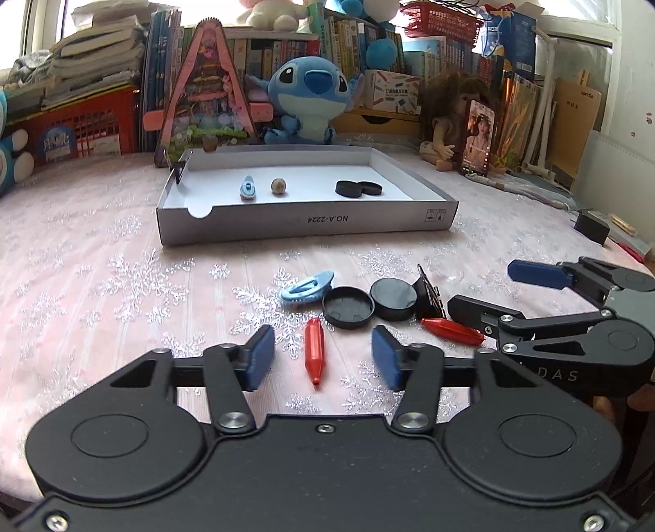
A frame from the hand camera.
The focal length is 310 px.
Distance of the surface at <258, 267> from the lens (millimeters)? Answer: 229mm
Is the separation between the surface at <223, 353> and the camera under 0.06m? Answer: no
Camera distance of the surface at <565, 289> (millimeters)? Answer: 248mm
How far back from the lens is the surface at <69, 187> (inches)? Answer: 13.3in
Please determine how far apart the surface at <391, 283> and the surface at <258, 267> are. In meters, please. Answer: 0.099m
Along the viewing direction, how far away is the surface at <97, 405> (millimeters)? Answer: 52mm
